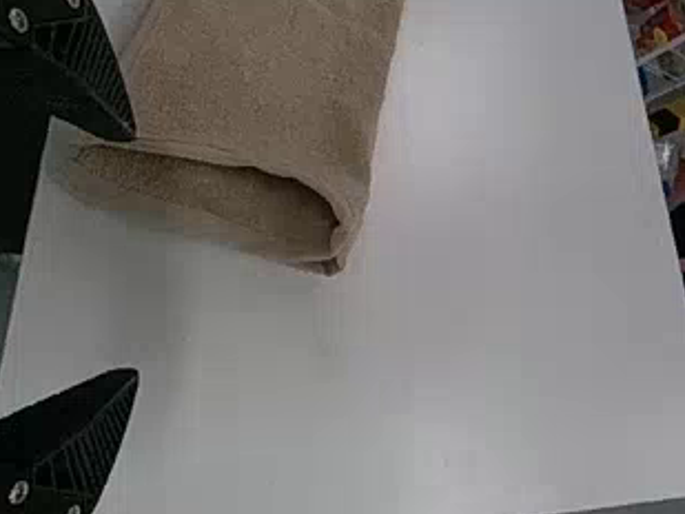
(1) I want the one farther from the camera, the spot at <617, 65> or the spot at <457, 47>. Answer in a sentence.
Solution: Given the spot at <617, 65> and the spot at <457, 47>, the farther one from the lens is the spot at <617, 65>.
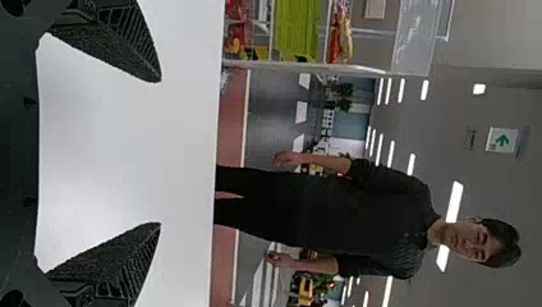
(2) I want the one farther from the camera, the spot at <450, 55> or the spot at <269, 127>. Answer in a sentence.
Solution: Given the spot at <450, 55> and the spot at <269, 127>, the farther one from the lens is the spot at <269, 127>.
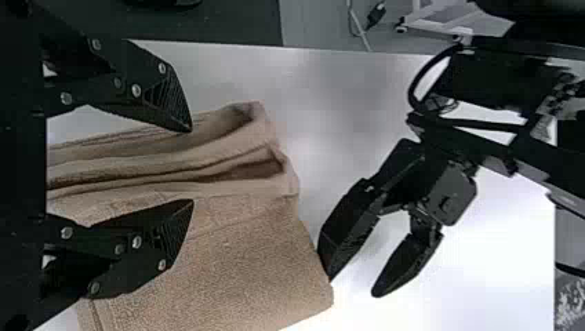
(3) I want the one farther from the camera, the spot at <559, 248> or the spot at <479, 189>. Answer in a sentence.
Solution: Given the spot at <559, 248> and the spot at <479, 189>, the farther one from the lens is the spot at <559, 248>.
